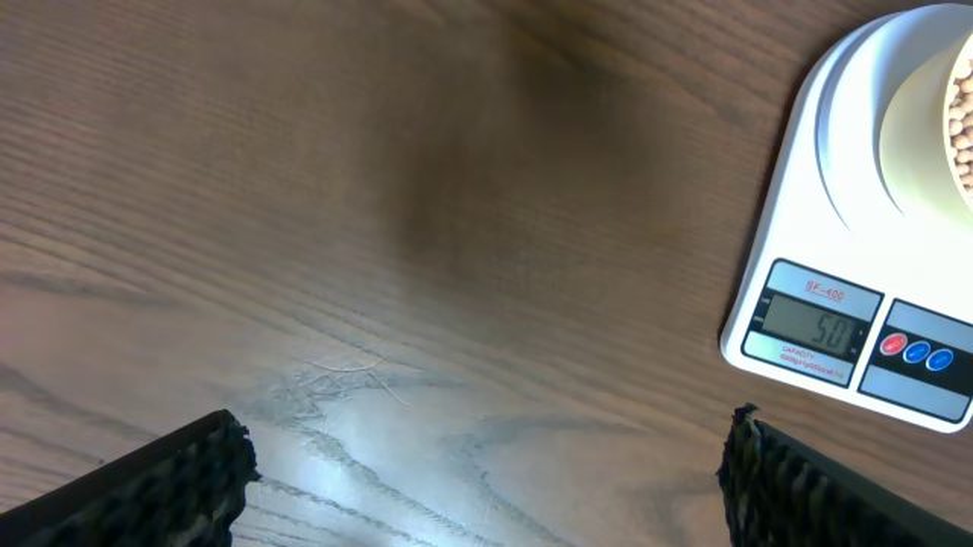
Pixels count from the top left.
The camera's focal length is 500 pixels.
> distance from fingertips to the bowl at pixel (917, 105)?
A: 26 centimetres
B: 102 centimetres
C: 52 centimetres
A: 26 centimetres
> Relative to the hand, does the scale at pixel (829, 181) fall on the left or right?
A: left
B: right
B: right
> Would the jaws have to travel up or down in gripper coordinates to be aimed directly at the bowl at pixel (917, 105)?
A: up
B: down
A: up
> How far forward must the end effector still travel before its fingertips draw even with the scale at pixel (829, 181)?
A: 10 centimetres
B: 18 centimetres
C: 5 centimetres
B: 18 centimetres
